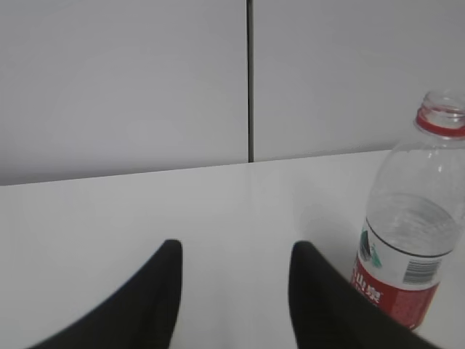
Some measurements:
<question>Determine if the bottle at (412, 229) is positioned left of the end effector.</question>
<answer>no</answer>
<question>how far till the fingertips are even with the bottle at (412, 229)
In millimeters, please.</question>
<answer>99</answer>
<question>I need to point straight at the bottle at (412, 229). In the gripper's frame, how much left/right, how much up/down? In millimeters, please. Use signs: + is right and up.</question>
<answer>112, -50</answer>
